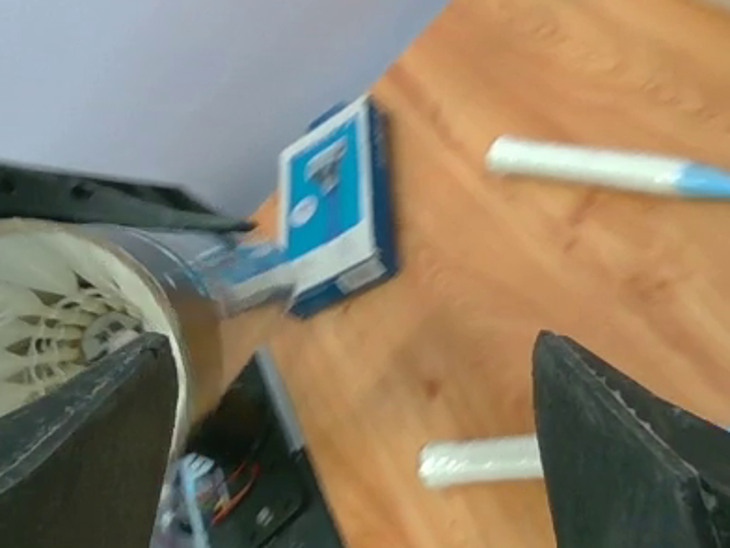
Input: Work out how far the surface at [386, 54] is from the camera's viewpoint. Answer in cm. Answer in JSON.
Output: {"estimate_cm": 86.4}
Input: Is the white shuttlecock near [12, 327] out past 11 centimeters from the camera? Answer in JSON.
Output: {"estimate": true}
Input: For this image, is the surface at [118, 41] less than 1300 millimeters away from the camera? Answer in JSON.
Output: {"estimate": true}
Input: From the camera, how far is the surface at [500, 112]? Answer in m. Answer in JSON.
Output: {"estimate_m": 0.669}
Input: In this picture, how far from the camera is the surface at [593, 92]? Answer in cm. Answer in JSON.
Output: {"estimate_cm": 61.1}
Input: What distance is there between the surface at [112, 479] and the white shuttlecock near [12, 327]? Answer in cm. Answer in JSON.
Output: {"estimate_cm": 7.8}
